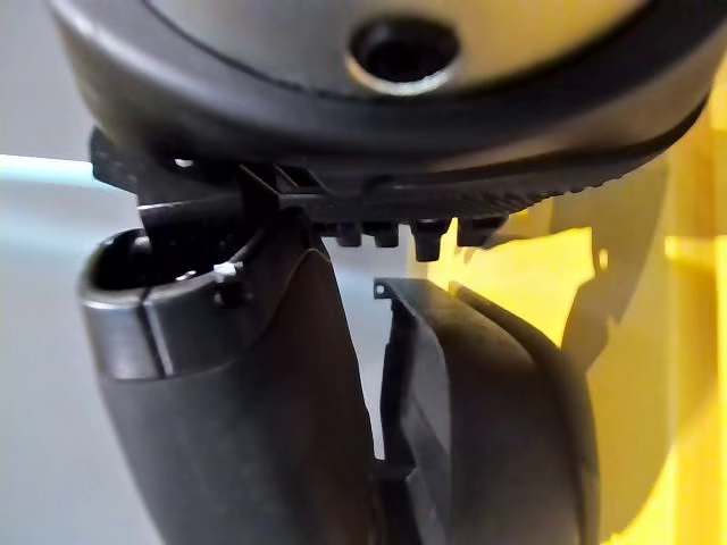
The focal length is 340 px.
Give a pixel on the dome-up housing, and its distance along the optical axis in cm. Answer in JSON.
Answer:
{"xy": [500, 432], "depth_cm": 11.4}

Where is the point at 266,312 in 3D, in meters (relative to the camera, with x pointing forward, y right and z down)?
(0.051, -0.016, 0.005)

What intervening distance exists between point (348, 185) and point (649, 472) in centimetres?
11.2

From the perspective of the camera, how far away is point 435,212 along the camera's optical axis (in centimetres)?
7.3

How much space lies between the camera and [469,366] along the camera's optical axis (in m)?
0.118

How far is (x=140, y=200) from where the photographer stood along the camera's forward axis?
0.063 m

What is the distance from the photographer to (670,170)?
0.304 ft

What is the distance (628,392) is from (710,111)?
7.9 centimetres

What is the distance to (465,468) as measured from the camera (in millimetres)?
108

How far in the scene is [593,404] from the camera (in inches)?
4.35

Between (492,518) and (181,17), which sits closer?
(181,17)

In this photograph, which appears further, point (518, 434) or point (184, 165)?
point (518, 434)

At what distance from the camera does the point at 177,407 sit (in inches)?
1.81

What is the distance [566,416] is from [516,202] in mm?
87

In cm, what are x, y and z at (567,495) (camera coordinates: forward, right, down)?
(10.9, 6.2, 6.9)

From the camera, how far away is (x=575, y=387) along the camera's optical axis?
11.6 cm

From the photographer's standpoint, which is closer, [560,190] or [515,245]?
[560,190]

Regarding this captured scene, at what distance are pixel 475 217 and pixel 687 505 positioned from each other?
0.090 meters
